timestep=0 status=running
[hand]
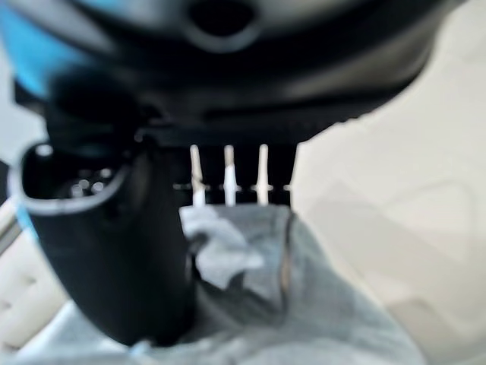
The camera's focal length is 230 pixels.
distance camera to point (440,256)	24.6 centimeters
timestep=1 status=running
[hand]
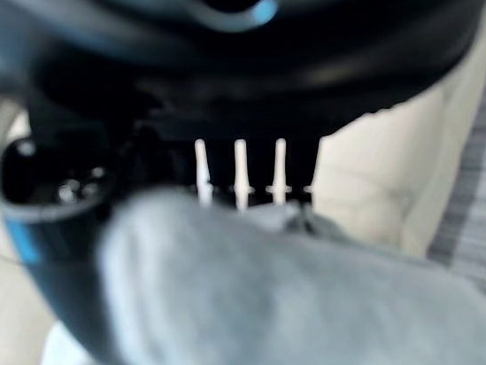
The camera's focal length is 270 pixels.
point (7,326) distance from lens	67.8 centimeters
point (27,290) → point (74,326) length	84.1 centimeters
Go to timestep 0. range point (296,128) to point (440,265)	27.8 centimeters
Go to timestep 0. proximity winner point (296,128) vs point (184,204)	point (296,128)
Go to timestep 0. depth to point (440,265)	24.2 centimeters
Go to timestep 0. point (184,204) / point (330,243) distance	27.6 centimeters
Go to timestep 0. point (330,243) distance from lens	34.3 centimeters
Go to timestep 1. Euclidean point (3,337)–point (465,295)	96.1 centimeters
